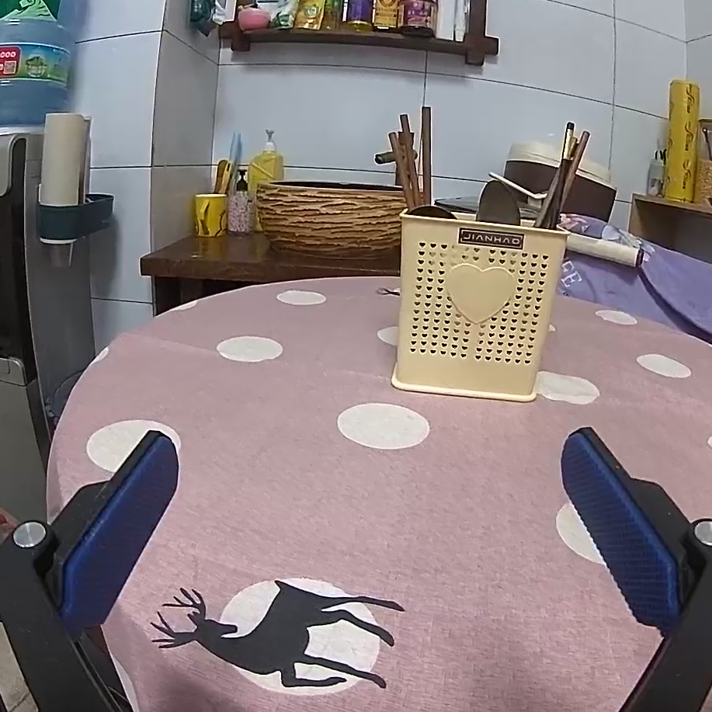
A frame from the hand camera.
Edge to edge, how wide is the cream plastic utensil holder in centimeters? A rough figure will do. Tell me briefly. Something like 13 cm.
